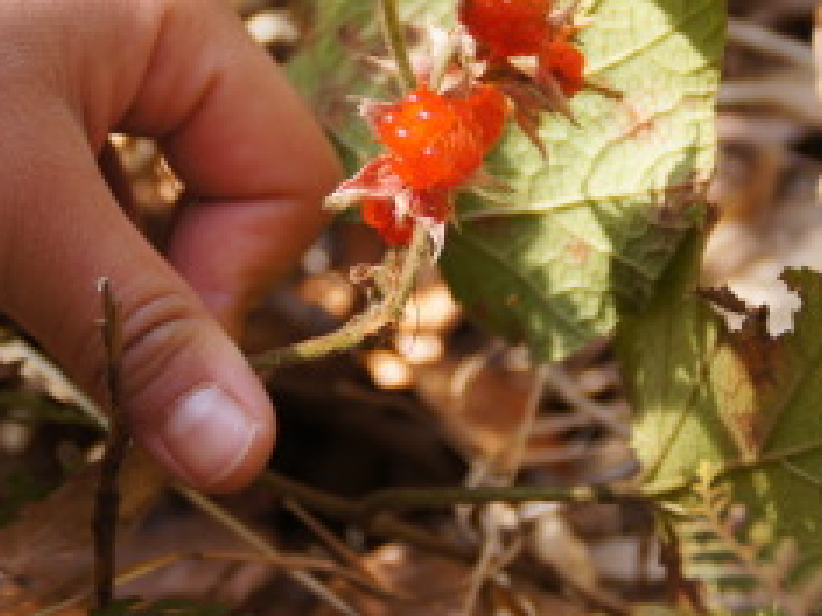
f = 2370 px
The wild raspberry at (438, 134) is approximately 1 centimetre in width.
Relative to the camera, the plant stem at (106, 530) sits at a depth of 22 centimetres.
